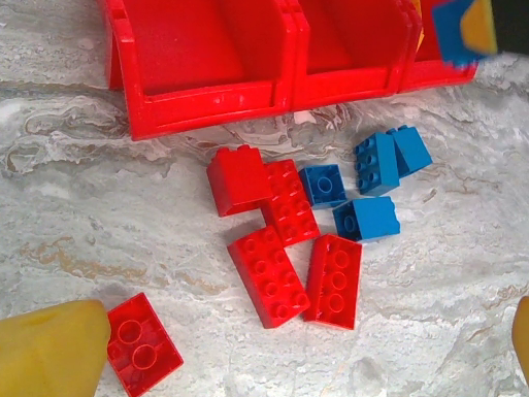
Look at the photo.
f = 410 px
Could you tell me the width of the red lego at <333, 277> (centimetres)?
3.7 centimetres
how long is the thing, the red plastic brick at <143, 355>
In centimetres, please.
4.7 centimetres
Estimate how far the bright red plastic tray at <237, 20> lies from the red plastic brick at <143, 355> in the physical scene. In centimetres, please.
25.8 centimetres
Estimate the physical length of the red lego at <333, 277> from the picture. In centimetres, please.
6.2 centimetres
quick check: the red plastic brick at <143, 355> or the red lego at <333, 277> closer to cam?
The red plastic brick
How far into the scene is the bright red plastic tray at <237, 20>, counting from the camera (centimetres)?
33.8 centimetres
